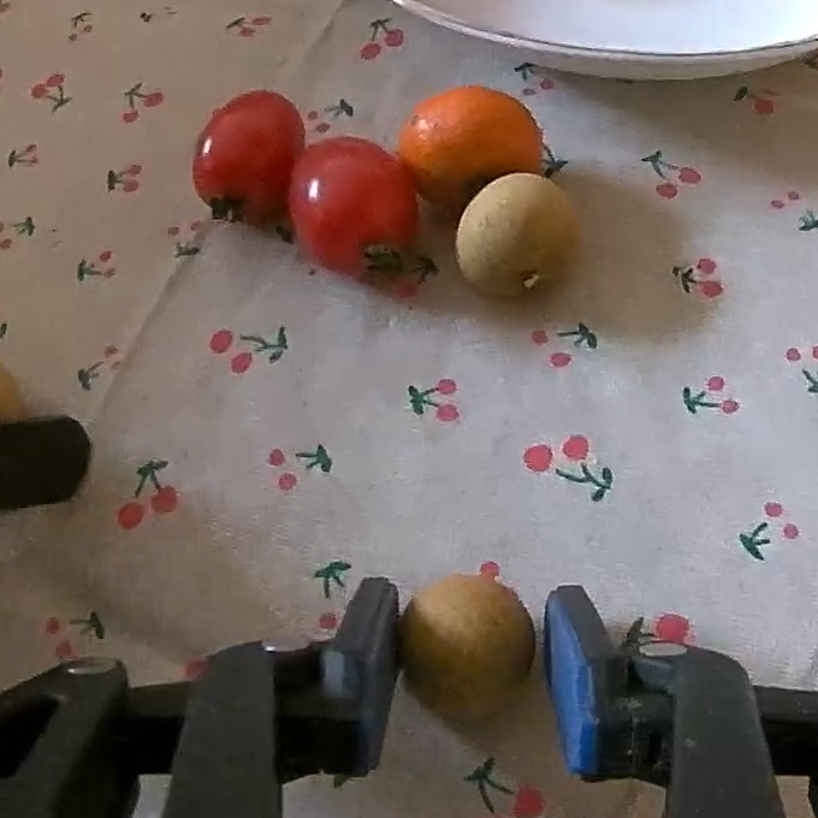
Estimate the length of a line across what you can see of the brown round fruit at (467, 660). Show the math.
Physical size ≈ 2.3 cm
Edges: (467, 574), (467, 718)
Apparent size = 718 − 574 = 144 px
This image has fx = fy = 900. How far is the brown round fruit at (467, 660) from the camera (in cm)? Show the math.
Depth = focal length × physical size / apparent size = 900 × 2.3 / 144 = 14.4 cm
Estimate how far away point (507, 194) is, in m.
0.197
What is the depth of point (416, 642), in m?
0.136
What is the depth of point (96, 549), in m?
0.188
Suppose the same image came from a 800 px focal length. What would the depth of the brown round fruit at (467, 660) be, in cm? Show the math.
Depth = focal length × physical size / apparent size = 800 × 2.3 / 144 = 12.8 cm
